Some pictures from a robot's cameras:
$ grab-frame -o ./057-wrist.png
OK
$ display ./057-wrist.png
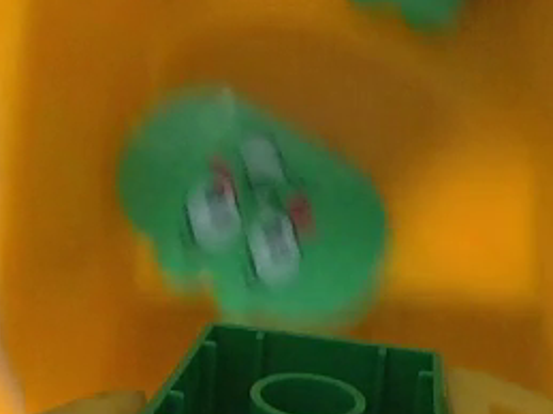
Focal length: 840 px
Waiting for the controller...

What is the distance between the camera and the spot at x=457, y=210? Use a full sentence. Seen from the camera, the spot at x=457, y=210 lies at a depth of 20.8 centimetres.
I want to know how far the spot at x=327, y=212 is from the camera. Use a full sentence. The range from the camera to the spot at x=327, y=212 is 17.9 centimetres.
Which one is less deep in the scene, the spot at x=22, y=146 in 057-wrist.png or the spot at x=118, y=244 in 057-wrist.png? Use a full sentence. Of the spot at x=22, y=146 in 057-wrist.png and the spot at x=118, y=244 in 057-wrist.png, the camera is closer to the spot at x=22, y=146 in 057-wrist.png.
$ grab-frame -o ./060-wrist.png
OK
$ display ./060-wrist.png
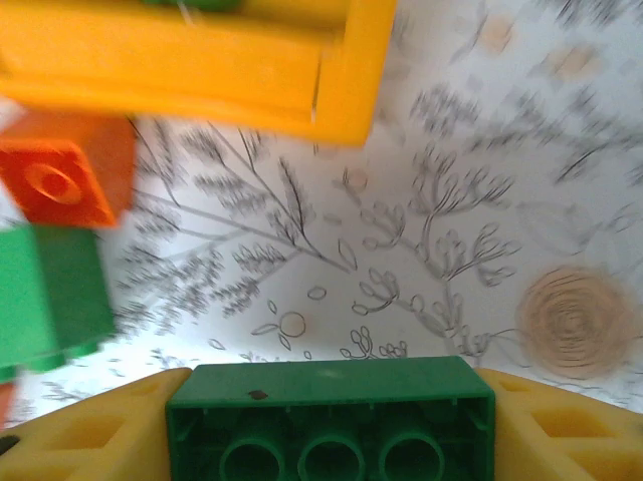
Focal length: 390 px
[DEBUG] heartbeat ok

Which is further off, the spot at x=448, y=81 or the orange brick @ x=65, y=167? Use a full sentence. Of the spot at x=448, y=81 and the orange brick @ x=65, y=167, the camera is farther from the spot at x=448, y=81.
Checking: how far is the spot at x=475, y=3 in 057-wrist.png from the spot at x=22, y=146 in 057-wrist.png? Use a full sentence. distance from the spot at x=475, y=3 in 057-wrist.png to the spot at x=22, y=146 in 057-wrist.png is roughly 12.3 centimetres
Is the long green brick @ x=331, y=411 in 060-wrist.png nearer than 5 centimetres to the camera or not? no
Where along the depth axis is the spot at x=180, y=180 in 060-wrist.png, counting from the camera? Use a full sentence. Along the camera's viewing axis, the spot at x=180, y=180 in 060-wrist.png is 14.0 centimetres out.
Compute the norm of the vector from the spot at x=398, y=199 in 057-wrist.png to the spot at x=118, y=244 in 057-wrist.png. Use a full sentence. The spot at x=398, y=199 in 057-wrist.png and the spot at x=118, y=244 in 057-wrist.png are 7.0 centimetres apart.
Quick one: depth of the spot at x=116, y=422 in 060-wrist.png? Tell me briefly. The spot at x=116, y=422 in 060-wrist.png sits 6.8 centimetres from the camera.
